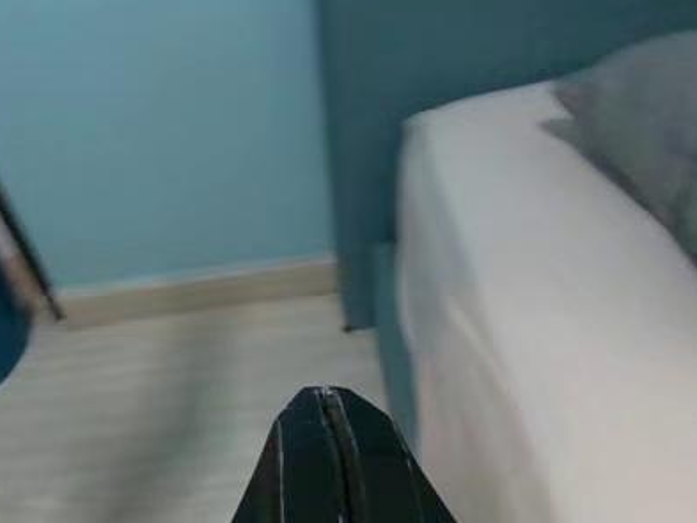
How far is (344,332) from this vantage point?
1034mm

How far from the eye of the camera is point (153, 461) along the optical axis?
866 millimetres

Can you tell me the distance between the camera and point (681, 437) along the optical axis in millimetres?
398

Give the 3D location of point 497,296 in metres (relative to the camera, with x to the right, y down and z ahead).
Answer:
(0.101, 0.026, 0.511)

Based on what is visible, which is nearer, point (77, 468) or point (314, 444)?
point (314, 444)

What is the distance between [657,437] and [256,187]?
0.610 m

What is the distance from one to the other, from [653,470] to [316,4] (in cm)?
54.2

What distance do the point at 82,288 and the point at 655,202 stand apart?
0.740 m

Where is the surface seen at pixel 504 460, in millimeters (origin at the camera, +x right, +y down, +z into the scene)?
(97, 125, 460)

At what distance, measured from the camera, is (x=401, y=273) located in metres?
0.768

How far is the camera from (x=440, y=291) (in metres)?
0.590

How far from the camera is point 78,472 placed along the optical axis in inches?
33.52

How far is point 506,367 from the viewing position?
472 mm

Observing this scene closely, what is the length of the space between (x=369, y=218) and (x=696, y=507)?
53.3cm

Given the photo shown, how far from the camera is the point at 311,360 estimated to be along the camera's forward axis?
3.251 ft

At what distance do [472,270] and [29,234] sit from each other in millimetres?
619

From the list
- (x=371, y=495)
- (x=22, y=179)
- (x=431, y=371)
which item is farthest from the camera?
(x=22, y=179)

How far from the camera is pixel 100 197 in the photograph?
883mm

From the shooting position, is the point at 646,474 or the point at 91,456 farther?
the point at 91,456

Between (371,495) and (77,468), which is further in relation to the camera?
(77,468)

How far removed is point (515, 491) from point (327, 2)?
18.23 inches

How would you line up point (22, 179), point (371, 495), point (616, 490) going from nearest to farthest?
point (371, 495) → point (616, 490) → point (22, 179)

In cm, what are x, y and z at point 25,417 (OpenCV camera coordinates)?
(-42.0, 20.4, 90.1)
